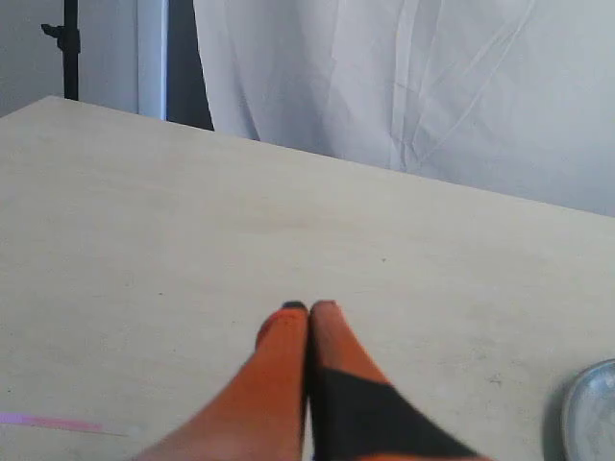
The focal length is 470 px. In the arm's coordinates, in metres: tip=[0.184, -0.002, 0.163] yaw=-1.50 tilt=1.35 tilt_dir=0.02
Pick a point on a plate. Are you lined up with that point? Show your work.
Plate: at (588, 417)
Spot straight below the gripper: below the picture
Offset right in the picture ≈ 0.238 m
Offset up in the picture ≈ 0.116 m
Picture right, in the arm's axes = (cos(yaw), sin(yaw)) = (cos(-1.50), sin(-1.50)) = (0.071, -0.997)
Picture up, in the arm's axes = (-sin(yaw), cos(yaw)) = (0.997, 0.071)
Move = offset right · picture right + offset up · picture up = 0.238 · (0.071, -0.997) + 0.116 · (0.997, 0.071) = (0.133, -0.229) m
New position = tip + move = (0.184, -0.002) + (0.133, -0.229) = (0.317, -0.231) m
Distance to move = √(0.133² + (-0.229)²) = 0.265 m
Lined up (within 0.02 m)? 0.265 ≥ 0.02, so no
